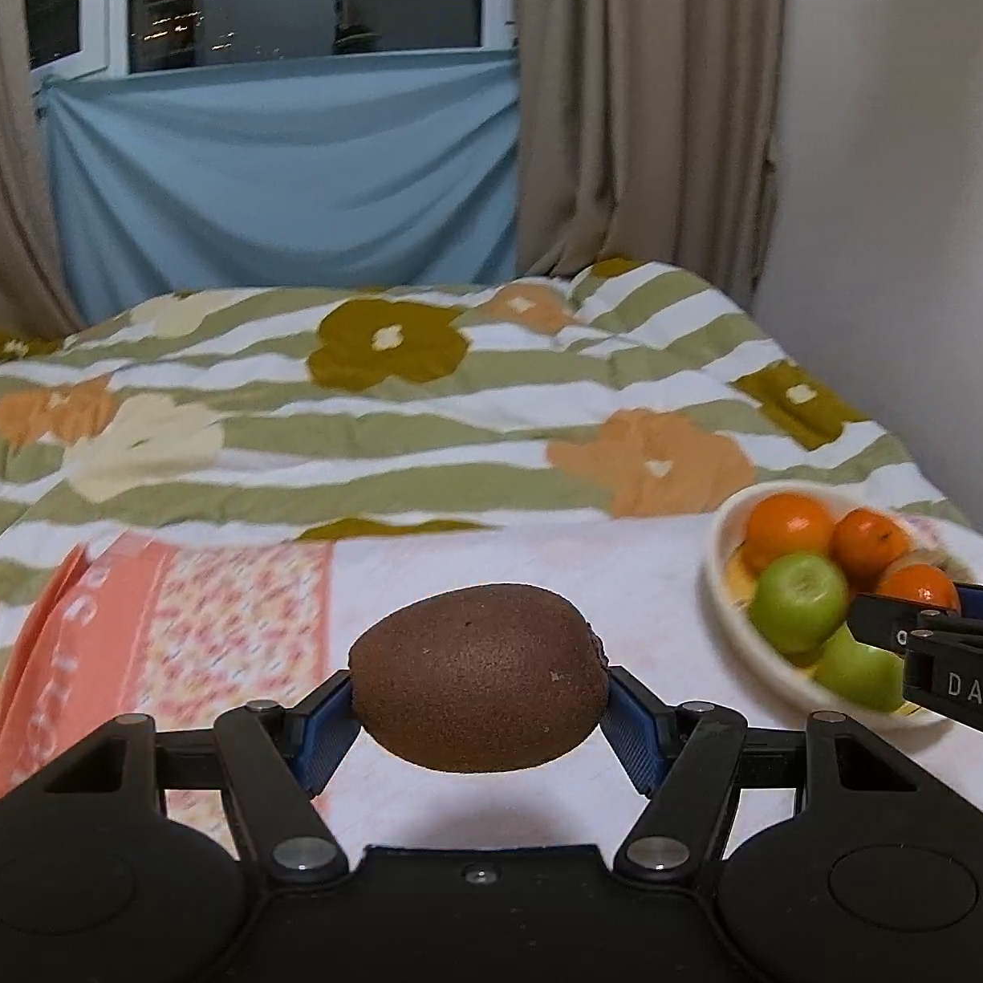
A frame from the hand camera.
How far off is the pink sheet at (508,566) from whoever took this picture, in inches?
14.1 in
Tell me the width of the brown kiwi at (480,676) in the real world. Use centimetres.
6.0 cm
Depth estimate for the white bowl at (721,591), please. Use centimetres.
29.8 cm
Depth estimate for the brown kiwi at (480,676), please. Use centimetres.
12.7 cm
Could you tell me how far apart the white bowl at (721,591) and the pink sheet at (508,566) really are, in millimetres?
125 mm
